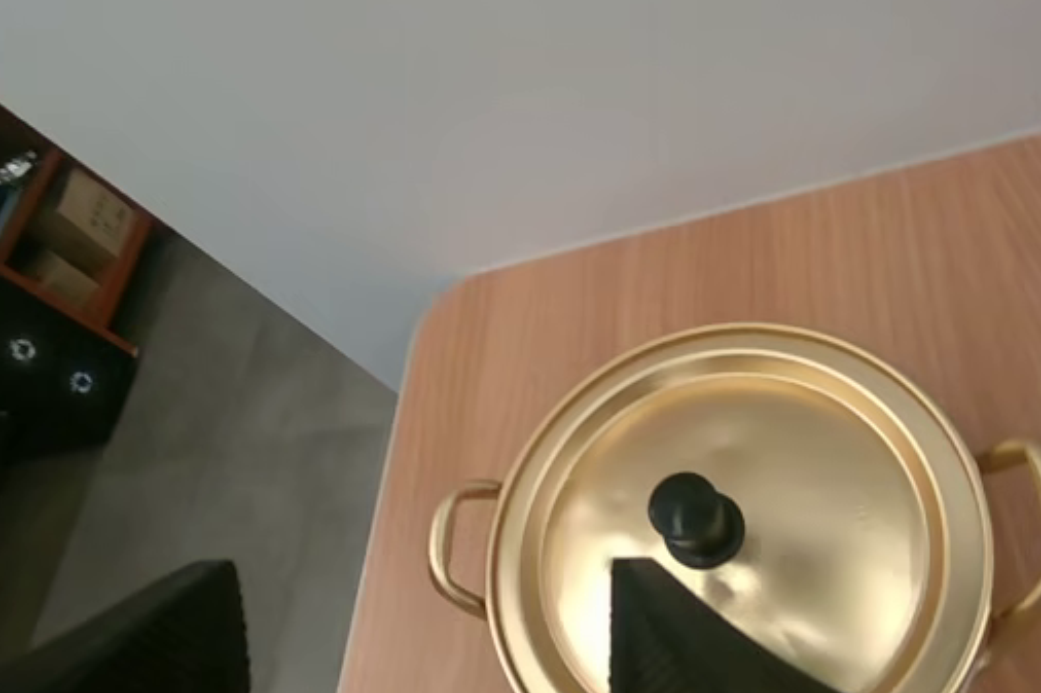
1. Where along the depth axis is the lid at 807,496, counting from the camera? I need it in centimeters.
25.8 cm
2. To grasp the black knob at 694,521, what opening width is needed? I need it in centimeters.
3.4 cm
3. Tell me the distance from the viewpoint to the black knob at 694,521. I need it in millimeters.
247 mm
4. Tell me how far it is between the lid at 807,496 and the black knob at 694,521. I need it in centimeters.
4.1 cm
